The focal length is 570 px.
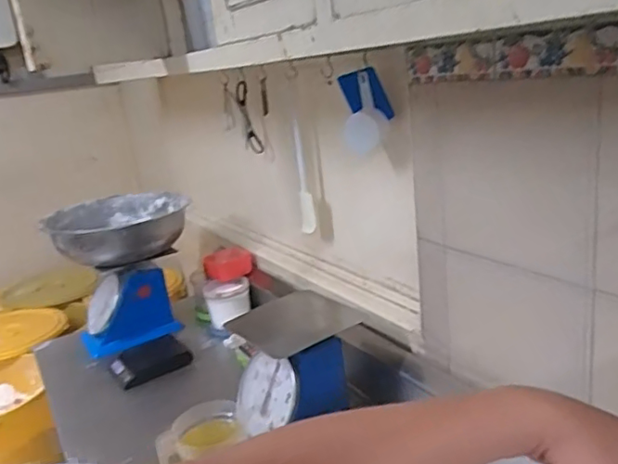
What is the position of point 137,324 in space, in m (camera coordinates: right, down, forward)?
(-0.531, 0.287, 1.757)

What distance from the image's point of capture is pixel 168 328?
5.824 ft

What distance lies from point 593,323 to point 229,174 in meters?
1.312

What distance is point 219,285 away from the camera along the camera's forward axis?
175.0 cm

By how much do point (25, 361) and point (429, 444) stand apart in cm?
202.9

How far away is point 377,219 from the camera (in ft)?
4.388

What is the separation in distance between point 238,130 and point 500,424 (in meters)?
1.500

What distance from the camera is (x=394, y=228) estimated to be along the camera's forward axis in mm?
1299

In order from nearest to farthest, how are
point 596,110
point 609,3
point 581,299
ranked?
point 609,3 < point 596,110 < point 581,299

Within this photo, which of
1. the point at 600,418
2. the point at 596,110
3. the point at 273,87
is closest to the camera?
the point at 600,418

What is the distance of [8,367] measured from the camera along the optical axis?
2057 mm

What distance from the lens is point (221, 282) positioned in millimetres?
1776

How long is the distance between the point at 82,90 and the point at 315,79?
5.629ft

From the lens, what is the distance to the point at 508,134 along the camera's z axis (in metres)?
0.896

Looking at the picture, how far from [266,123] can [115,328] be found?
785 mm

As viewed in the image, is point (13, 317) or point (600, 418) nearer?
point (600, 418)

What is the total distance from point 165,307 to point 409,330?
0.873m

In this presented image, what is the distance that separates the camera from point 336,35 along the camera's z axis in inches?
30.18

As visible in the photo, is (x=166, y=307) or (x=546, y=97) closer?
(x=546, y=97)

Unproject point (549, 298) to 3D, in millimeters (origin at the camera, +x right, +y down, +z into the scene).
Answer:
(375, 103, 881)

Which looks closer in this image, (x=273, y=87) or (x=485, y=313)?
(x=485, y=313)

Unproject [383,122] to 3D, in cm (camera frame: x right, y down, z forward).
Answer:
(15.2, -22.2, 115.1)

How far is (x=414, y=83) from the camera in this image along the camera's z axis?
100.8cm
